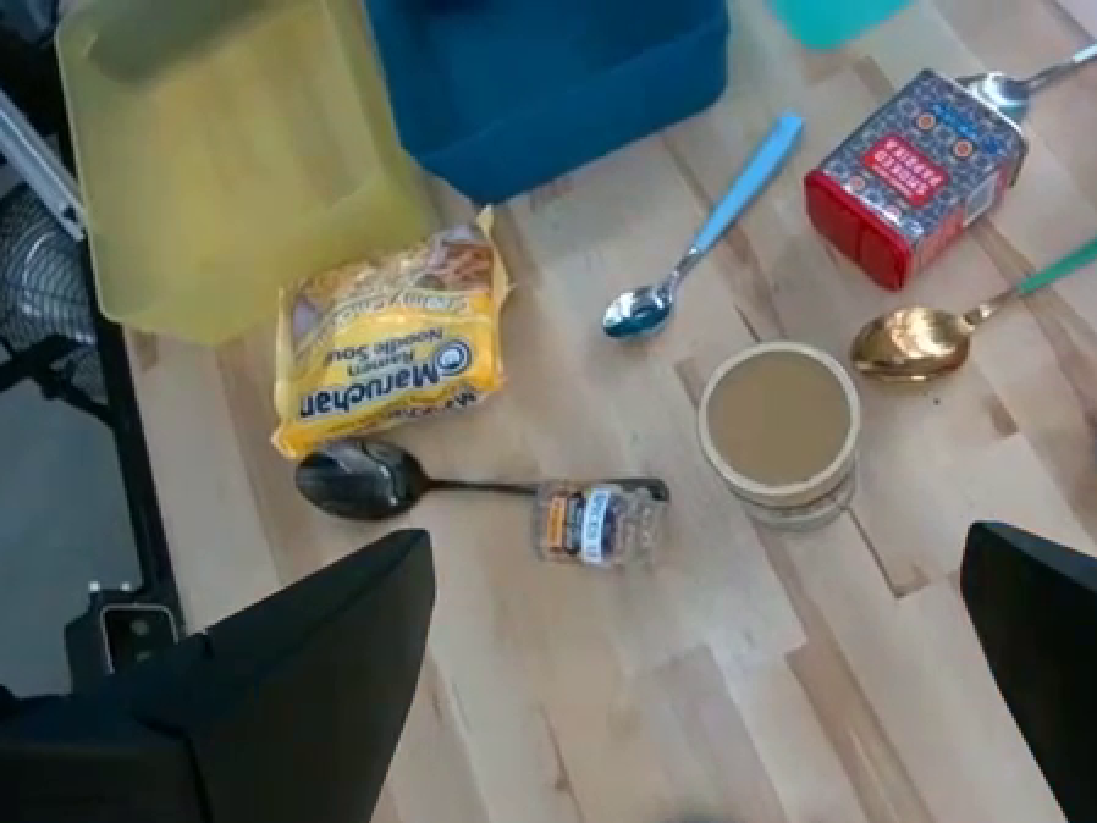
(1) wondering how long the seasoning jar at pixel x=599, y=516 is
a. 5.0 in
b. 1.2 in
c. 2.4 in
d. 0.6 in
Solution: c
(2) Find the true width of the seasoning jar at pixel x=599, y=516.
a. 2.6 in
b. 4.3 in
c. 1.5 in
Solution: c
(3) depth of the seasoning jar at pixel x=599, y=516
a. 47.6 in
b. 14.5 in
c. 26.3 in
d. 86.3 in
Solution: b
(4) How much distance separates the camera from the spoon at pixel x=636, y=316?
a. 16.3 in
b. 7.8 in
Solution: a
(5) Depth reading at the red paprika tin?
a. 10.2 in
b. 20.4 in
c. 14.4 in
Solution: c
